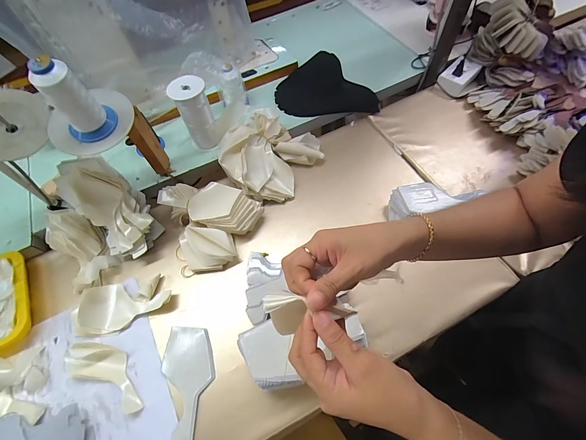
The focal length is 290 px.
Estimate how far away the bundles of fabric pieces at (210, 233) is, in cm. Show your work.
Endpoints: (157, 203), (262, 203)
Real span ≈ 21.9 cm
Apparent span = 262 − 157 = 105 px
Distance = focal length × real span ÷ apparent span = 290 × 21.9 ÷ 105 = 60.5 cm
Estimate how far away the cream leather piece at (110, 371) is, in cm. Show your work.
Endpoints: (65, 353), (143, 406)
Real span ≈ 16.6 cm
Apparent span = √((143 − 65)² + (406 − 353)²) = 94 px
Distance = focal length × real span ÷ apparent span = 290 × 16.6 ÷ 94 = 51.2 cm
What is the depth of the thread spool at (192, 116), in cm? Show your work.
Endpoints: (177, 77), (216, 146)
Real span ≈ 18.8 cm
Apparent span = √((216 − 177)² + (146 − 77)²) = 79 px
Distance = focal length × real span ÷ apparent span = 290 × 18.8 ÷ 79 = 69.0 cm
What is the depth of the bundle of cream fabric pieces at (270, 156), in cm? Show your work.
Endpoints: (220, 141), (294, 197)
Real span ≈ 21.9 cm
Apparent span = √((294 − 220)² + (197 − 141)²) = 93 px
Distance = focal length × real span ÷ apparent span = 290 × 21.9 ÷ 93 = 68.3 cm
